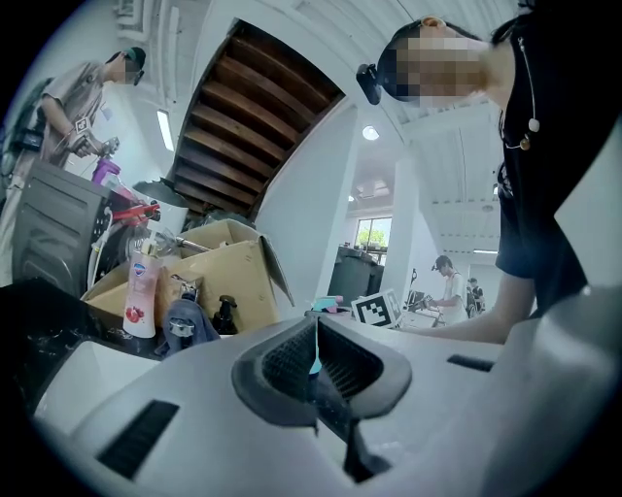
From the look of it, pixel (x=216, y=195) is 6 ft from the camera.
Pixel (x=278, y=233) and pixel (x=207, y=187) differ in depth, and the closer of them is pixel (x=278, y=233).
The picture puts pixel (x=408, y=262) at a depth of 4 ft.
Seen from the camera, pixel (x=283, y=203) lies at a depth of 5 ft.
